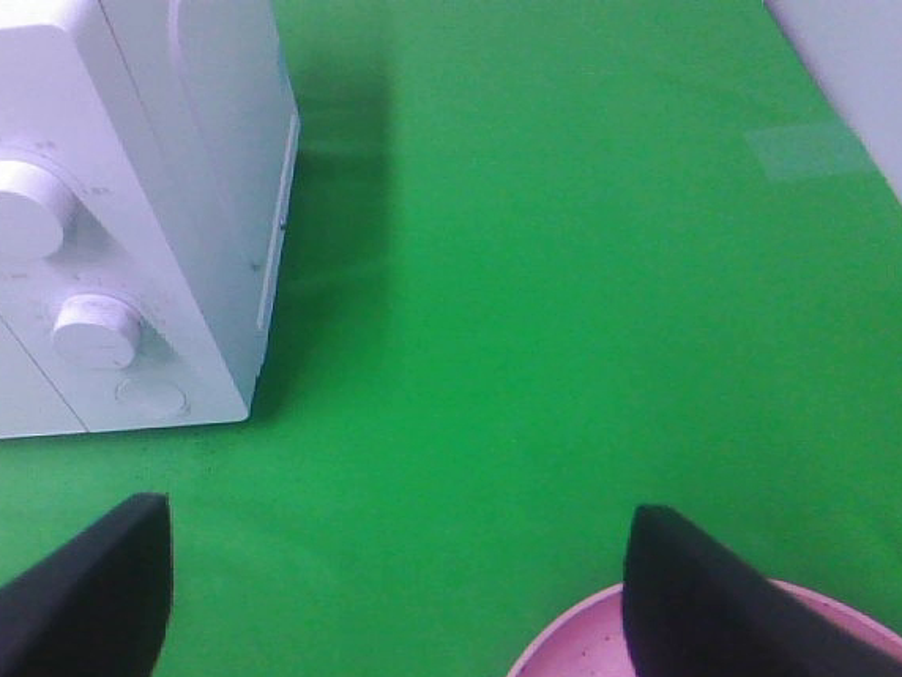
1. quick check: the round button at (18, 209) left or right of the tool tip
left
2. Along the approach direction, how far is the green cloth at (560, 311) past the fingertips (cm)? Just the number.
34.1
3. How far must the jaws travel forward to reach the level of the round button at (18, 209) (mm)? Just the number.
191
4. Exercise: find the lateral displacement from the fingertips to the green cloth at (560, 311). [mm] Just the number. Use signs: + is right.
98
